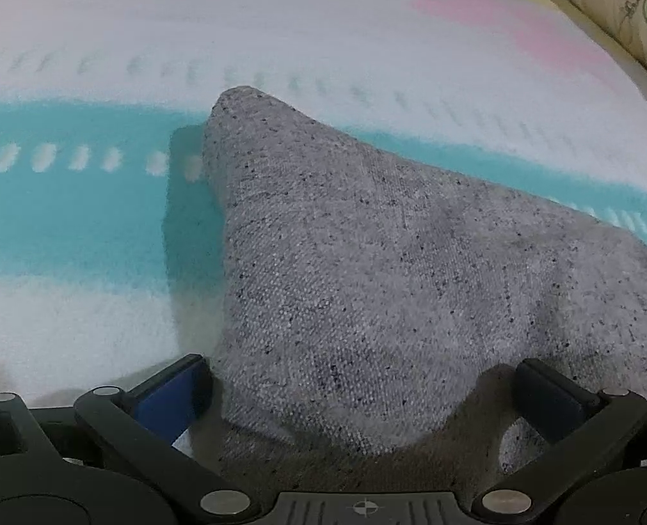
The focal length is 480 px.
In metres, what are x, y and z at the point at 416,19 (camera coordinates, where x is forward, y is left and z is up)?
(0.369, -0.077, 0.212)

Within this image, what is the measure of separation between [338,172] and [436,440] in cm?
9.4

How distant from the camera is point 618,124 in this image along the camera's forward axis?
14.36 inches

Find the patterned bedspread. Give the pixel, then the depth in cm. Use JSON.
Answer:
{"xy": [18, 223], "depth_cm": 14.6}

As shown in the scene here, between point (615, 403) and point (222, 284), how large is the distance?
0.390ft

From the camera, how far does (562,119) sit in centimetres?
32.3

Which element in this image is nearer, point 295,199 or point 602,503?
point 602,503

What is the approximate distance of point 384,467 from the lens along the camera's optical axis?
4.59 inches

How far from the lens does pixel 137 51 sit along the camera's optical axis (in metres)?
0.235

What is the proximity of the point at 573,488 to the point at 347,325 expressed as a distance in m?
0.079

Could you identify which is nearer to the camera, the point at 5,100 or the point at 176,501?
the point at 176,501

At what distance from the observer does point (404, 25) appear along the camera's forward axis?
0.350 meters

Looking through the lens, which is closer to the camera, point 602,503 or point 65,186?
point 602,503

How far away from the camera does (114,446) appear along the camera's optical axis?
7.5 centimetres

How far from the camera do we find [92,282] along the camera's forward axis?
0.142 metres

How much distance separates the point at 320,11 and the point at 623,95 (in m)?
0.356

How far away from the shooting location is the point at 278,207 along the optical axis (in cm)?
14.7

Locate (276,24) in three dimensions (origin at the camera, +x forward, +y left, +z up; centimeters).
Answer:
(29.3, 3.5, 16.1)
